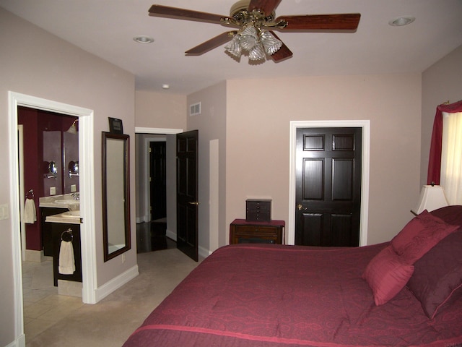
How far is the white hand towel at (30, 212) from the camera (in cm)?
459.4
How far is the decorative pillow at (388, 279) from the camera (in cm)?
177.0
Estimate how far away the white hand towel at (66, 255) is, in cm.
349.4
